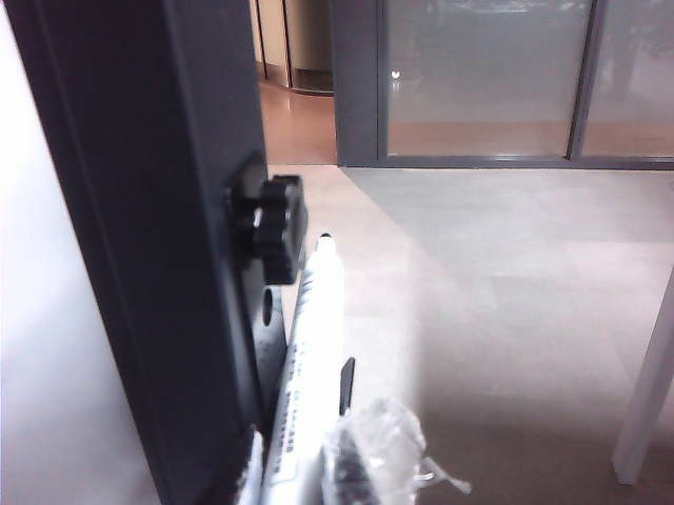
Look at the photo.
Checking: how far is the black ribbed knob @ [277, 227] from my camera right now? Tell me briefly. The camera is separated from the black ribbed knob @ [277, 227] by 0.09 metres.
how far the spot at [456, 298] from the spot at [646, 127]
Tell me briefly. The 3D distance between the spot at [456, 298] and the spot at [646, 127] comes to 1.73 metres.
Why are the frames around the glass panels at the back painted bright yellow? They aren't yellow; the frames around the glass panels are dark grey.
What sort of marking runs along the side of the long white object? A line of small dark printed characters runs along its length.
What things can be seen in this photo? A dark upright frame with a knob, a white pen-like object, some crumpled clear plastic, a pale floor and glass panels are in view.
